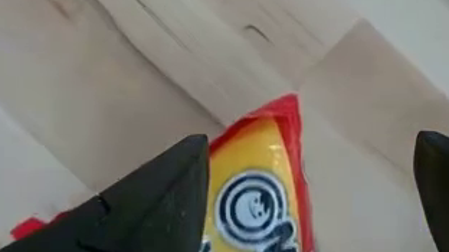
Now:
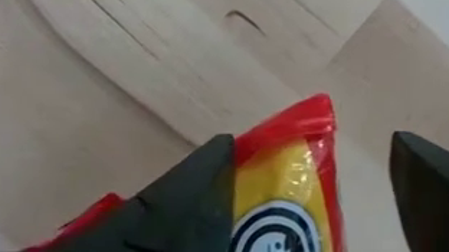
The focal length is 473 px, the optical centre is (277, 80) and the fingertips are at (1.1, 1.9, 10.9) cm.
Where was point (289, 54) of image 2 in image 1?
[288, 57]
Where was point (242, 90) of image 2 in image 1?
[252, 80]
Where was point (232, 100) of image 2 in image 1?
[244, 87]
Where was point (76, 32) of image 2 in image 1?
[138, 35]
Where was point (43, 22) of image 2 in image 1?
[115, 26]
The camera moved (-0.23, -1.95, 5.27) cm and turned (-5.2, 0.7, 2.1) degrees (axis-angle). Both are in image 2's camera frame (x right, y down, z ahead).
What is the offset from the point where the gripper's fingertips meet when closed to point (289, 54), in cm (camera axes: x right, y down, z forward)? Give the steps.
Same point in image 1: (288, 57)
Lens distortion: small
Without the rotation = (288, 57) rotated by (5.2, -0.7, -2.1) degrees = (281, 13)
Parallax in y = 13 - 54 = -41 px
Pixels from centre = 13 - 80 = -67 px
Depth = (focal length × move down - pixels from centre × move ahead) / parallax = (473 × (-1.95) - (-67) × 5.27) / (-41) = (-922.35 - (-353.09)) / (-41) = -569.26 / (-41) = 13.9 cm
Right of the camera = (x - centre x) × depth / focal length = (289 - 277) × 13.9 / 473 = 0.4 cm
Down from the camera = (y - centre y) × depth / focal length = (54 - 80) × 13.9 / 473 = -0.8 cm
Offset = (right, down, depth) - fingertips = (0.4, -0.8, 13.9) - (1.1, 1.9, 10.9) = (-0.7, -2.7, 3.0) cm
Would the fingertips close on that exact spot? no
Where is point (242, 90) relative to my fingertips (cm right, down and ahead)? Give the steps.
Same point in image 1: (252, 80)
Lens distortion: small
Without the rotation = (252, 80) rotated by (5.2, -0.7, -2.1) degrees = (245, 38)
Parallax in y = 38 - 90 = -52 px
Pixels from centre = 38 - 80 = -42 px
Depth = (focal length × move down - pixels from centre × move ahead) / parallax = (473 × (-1.95) - (-42) × 5.27) / (-52) = (-922.35 - (-221.34)) / (-52) = -701.01 / (-52) = 13.5 cm
Right of the camera = (x - centre x) × depth / focal length = (242 - 277) × 13.5 / 473 = -1.0 cm
Down from the camera = (y - centre y) × depth / focal length = (90 - 80) × 13.5 / 473 = 0.3 cm
Offset = (right, down, depth) - fingertips = (-1.0, 0.3, 13.5) - (1.1, 1.9, 10.9) = (-2.1, -1.6, 2.6) cm
Would the fingertips close on that exact spot? no
